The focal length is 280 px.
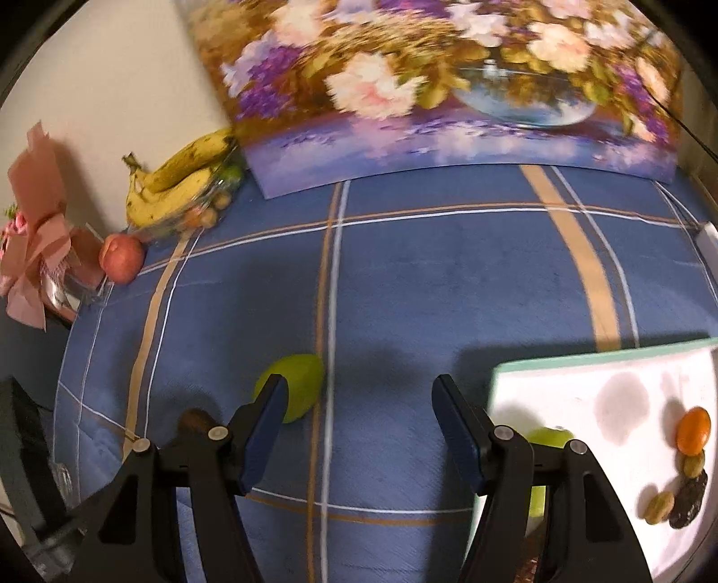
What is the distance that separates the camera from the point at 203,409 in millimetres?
193

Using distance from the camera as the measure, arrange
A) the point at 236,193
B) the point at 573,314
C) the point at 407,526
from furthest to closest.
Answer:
the point at 236,193 → the point at 573,314 → the point at 407,526

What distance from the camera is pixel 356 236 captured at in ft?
0.748

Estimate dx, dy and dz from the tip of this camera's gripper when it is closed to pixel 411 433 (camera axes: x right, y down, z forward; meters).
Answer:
(0.031, 0.039, 0.023)

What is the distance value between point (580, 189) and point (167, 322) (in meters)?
0.463

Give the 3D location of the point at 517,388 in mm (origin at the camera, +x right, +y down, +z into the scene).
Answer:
(98, 49, 143)

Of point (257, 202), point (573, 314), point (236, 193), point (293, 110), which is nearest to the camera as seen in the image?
point (573, 314)

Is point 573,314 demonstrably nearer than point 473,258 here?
Yes

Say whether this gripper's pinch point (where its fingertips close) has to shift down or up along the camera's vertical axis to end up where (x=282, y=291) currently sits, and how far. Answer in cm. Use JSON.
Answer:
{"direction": "up", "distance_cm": 5.0}

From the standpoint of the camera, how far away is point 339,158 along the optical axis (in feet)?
0.827

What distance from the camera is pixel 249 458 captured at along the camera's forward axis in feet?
0.230

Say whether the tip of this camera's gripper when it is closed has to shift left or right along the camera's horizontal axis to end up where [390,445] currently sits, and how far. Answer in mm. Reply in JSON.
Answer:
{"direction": "right", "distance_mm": 19}

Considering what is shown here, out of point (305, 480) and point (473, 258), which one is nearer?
point (305, 480)

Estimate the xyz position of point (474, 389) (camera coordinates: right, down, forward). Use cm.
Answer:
(7.2, 5.0, 15.3)

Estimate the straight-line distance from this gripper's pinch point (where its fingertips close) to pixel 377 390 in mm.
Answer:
44

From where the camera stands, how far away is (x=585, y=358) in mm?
117

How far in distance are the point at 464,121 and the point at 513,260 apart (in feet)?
0.480

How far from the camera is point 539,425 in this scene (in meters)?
0.130

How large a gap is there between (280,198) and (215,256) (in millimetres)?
98

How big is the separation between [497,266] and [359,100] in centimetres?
19.2

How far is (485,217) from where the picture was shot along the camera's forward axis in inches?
8.05

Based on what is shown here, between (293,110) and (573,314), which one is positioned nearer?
(573,314)

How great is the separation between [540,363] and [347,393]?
0.396ft

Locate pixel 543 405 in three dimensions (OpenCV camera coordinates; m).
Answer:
(0.115, 0.060, 0.134)

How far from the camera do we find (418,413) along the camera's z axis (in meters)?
0.156

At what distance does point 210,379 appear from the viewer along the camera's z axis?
0.204 meters

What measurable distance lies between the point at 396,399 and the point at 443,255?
11.0cm
